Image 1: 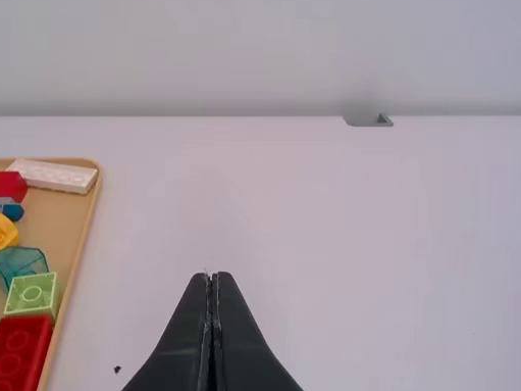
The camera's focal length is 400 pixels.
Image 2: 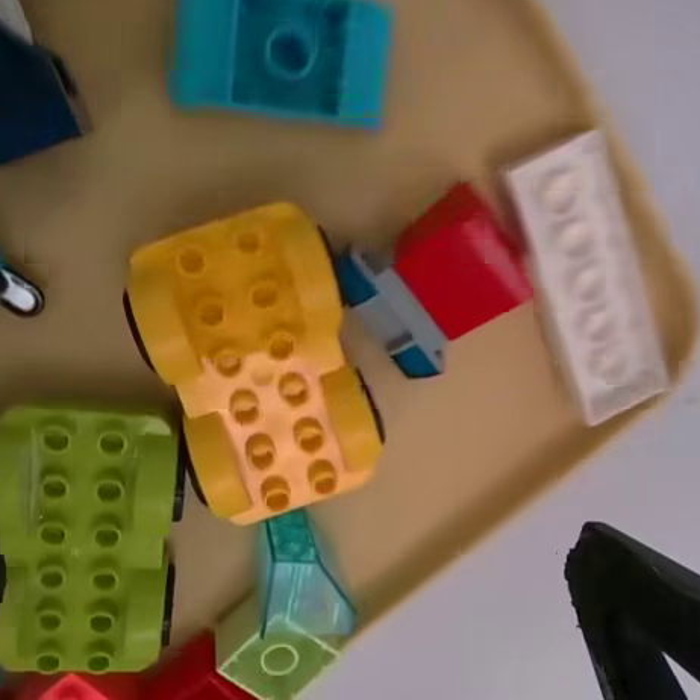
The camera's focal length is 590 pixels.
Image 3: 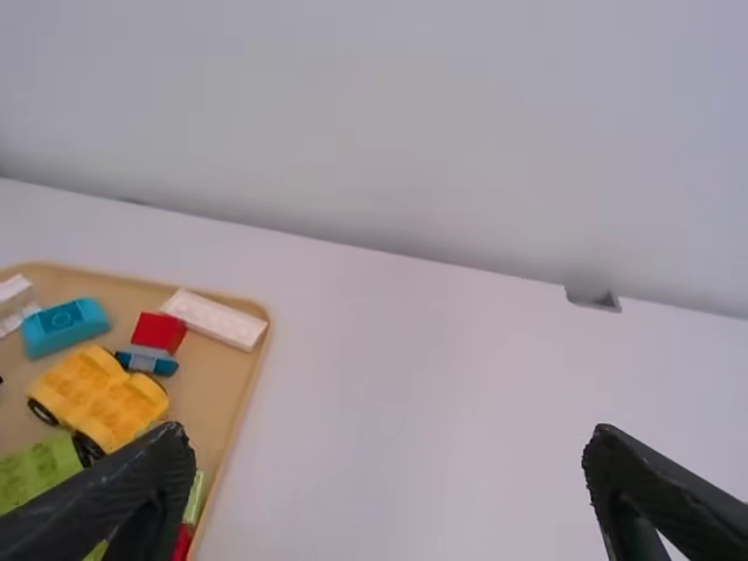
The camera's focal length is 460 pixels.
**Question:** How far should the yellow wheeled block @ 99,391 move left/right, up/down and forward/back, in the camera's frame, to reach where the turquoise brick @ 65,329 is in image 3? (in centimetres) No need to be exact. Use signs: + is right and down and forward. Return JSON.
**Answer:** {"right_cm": -5, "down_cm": -4, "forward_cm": 4}

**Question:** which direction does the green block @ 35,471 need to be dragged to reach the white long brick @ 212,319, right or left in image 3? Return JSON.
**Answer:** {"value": "right"}

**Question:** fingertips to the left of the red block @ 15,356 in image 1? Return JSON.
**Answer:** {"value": false}

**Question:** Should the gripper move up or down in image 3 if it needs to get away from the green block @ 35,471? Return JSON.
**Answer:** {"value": "up"}

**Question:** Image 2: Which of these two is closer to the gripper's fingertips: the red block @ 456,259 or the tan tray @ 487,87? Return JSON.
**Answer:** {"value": "red block"}

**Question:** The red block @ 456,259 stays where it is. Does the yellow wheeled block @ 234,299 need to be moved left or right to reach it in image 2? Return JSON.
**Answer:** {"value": "right"}

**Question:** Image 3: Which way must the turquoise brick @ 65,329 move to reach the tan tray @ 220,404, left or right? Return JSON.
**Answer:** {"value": "right"}

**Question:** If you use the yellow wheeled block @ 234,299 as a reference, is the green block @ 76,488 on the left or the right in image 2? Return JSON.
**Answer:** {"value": "left"}

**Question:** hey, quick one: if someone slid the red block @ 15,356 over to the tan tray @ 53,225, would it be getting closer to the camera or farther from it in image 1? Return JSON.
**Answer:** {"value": "farther"}

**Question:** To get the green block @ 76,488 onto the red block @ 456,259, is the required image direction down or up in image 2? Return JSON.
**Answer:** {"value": "up"}

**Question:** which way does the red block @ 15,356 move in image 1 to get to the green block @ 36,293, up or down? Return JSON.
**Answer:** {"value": "up"}

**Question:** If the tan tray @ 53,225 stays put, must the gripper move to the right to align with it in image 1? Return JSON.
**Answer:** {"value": false}

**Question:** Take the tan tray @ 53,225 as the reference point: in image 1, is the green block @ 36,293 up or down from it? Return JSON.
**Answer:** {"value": "down"}

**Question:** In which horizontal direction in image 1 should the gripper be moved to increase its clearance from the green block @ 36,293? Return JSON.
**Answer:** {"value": "right"}

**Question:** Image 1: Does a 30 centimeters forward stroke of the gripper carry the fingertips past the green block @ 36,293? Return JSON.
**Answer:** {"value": true}

